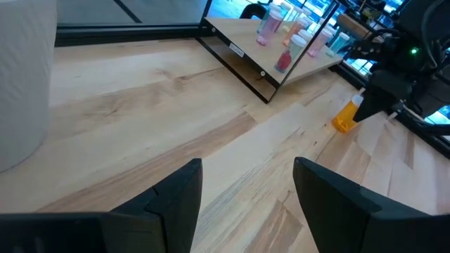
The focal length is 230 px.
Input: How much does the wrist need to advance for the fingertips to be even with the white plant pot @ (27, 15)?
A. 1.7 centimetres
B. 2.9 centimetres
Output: B.
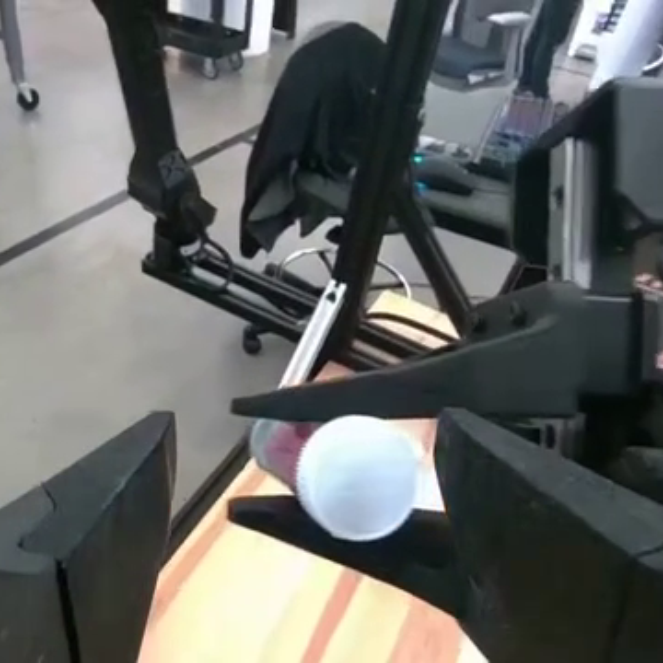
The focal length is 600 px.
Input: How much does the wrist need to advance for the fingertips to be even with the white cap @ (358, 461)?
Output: 1.7 centimetres.
